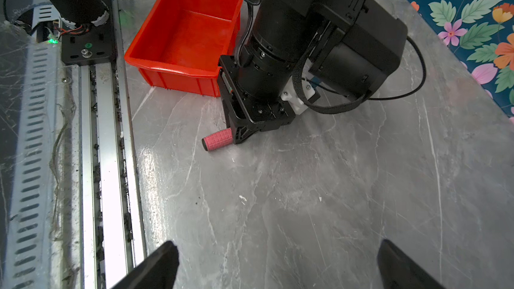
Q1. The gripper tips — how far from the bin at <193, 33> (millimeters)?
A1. 419 millimeters

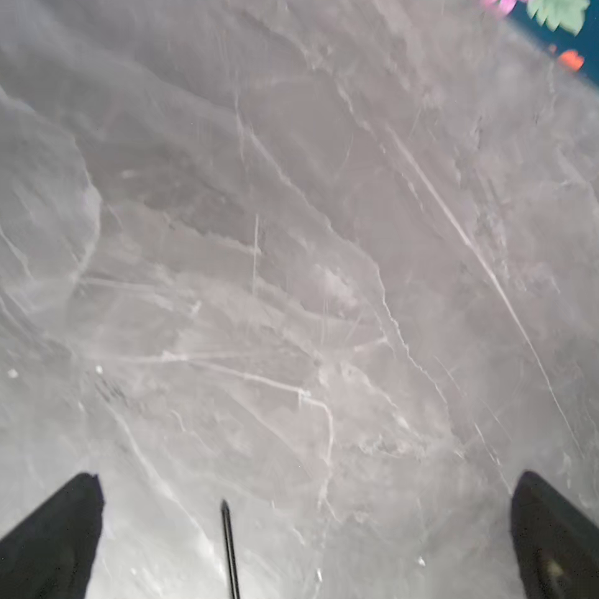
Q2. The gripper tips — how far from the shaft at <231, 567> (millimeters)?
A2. 197 millimeters

